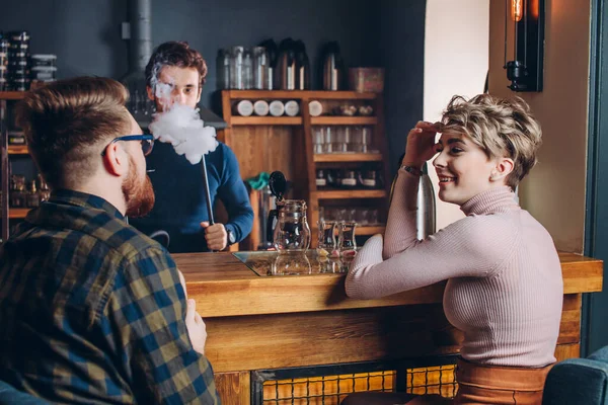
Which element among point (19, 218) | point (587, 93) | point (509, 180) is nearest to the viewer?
point (509, 180)

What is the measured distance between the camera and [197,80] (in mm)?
3041

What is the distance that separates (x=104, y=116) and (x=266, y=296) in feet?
2.25

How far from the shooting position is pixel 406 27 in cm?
508

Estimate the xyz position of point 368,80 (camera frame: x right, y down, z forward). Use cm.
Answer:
(48, -92, 532)

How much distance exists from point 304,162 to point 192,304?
370 centimetres

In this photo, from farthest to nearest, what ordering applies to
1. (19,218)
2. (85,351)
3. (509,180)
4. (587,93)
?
(19,218)
(587,93)
(509,180)
(85,351)

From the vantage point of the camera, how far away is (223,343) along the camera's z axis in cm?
187

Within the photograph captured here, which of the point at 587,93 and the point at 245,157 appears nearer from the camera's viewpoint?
the point at 587,93

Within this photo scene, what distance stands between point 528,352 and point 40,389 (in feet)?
3.56

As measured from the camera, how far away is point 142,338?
122 cm

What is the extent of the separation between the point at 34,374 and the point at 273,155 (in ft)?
13.7

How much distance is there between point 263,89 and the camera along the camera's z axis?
5.10 m

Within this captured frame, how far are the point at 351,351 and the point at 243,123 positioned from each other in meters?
3.25

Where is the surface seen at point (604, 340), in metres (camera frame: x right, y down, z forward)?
(0.97, 0.44, 2.27)

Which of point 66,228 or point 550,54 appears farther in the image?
point 550,54

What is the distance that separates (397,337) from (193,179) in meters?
1.29

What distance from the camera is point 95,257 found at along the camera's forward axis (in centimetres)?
123

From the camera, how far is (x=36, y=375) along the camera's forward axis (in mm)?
1204

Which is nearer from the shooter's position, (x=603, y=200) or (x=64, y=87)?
(x=64, y=87)

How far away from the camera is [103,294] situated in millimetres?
1208

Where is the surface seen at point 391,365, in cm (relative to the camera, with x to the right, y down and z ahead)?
(25, 47, 202)

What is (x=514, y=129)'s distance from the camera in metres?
1.77
